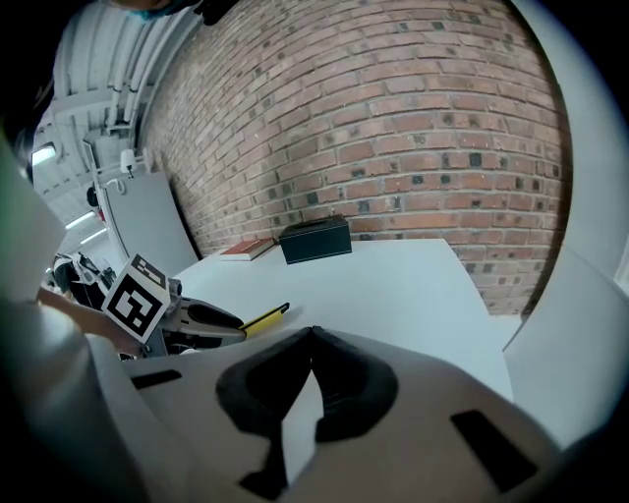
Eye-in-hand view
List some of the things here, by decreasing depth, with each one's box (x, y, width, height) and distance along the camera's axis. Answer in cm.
- red book: [220, 239, 54, 22]; 59.4 cm
- black box: [278, 215, 74, 49]; 40.7 cm

